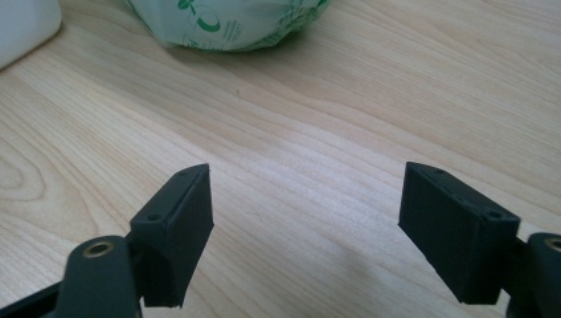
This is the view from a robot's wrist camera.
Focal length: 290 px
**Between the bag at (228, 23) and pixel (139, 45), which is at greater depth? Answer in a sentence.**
The farther one is pixel (139, 45).

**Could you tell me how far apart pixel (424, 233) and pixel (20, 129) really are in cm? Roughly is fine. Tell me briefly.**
Around 20 cm.

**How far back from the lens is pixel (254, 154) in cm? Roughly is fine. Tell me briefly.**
15 cm.

